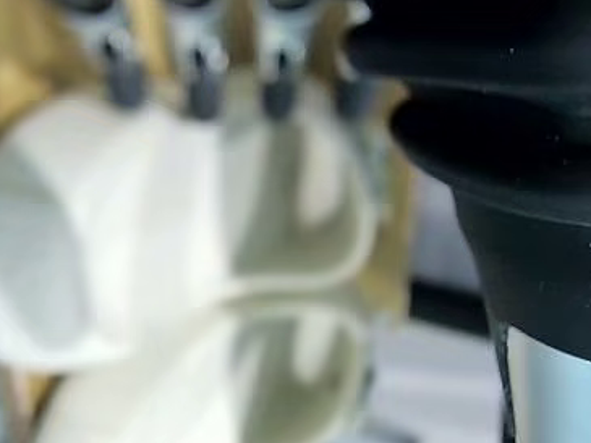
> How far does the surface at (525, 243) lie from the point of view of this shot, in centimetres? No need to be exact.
Close to 8 centimetres.
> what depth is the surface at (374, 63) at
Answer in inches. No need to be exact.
I'd say 3 inches.
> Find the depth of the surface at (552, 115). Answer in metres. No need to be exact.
That's 0.06 metres.
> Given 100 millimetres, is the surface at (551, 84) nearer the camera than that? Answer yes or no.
Yes.
